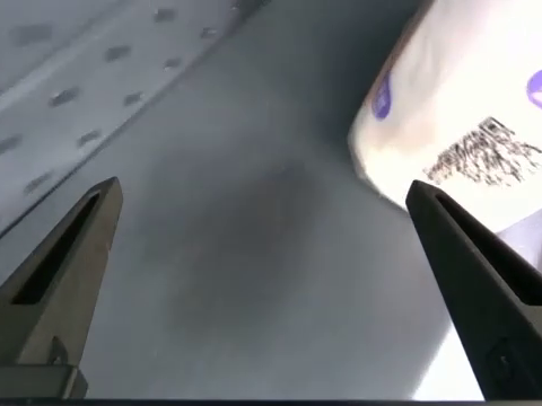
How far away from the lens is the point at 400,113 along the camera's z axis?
0.141 meters

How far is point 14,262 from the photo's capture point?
135 mm

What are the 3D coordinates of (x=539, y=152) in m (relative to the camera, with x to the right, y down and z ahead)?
(0.079, -0.015, 0.118)

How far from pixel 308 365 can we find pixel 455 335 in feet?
0.191

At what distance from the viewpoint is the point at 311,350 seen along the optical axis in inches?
5.32

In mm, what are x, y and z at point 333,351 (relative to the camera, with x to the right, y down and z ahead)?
(22, 54, 136)

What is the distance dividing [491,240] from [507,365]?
3.1 centimetres

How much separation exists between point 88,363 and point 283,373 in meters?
0.068

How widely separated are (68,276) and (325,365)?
93 mm

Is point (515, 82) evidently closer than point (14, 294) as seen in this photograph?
No

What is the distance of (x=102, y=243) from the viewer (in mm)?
105

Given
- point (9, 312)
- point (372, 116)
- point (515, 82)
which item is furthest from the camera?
point (372, 116)

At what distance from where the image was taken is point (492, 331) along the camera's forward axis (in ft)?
0.293

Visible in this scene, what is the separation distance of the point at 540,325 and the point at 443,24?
86 mm

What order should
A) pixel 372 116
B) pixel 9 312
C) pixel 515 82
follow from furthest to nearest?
pixel 372 116 → pixel 515 82 → pixel 9 312

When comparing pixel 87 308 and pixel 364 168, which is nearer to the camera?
pixel 87 308

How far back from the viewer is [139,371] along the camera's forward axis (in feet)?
0.408

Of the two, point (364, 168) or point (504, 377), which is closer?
point (504, 377)

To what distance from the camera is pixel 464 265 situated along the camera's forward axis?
0.329 feet

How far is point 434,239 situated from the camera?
116 mm

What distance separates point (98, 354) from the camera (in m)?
0.125

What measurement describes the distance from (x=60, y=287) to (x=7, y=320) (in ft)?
0.040

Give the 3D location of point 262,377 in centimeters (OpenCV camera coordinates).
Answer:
(-0.3, 6.1, 12.9)
